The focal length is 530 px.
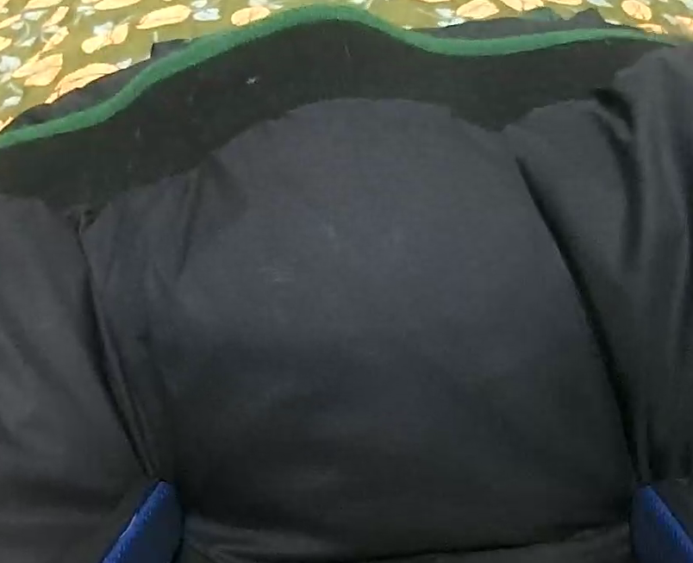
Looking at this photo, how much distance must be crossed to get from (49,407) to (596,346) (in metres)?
0.118

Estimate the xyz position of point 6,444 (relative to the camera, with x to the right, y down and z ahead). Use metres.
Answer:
(-0.075, 0.033, 0.094)

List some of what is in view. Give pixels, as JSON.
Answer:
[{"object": "black padded jacket", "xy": [393, 318]}]

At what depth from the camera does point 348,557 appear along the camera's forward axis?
0.098 metres

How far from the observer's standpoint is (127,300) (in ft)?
0.366

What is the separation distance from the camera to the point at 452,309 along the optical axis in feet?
0.323

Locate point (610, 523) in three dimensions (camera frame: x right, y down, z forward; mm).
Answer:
(57, 52, 97)

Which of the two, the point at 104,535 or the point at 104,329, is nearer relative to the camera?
the point at 104,535

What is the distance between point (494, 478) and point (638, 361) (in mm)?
39

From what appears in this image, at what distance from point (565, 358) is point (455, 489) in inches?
1.35

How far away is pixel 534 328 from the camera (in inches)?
3.90

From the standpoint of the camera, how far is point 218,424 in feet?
0.333

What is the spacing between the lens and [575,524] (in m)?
0.097

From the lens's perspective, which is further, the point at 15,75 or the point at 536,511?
the point at 15,75

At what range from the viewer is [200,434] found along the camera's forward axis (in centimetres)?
10.3

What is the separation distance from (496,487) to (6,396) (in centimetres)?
10.7

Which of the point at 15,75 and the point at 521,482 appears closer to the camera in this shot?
the point at 521,482

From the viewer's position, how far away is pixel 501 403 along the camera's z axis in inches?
3.80
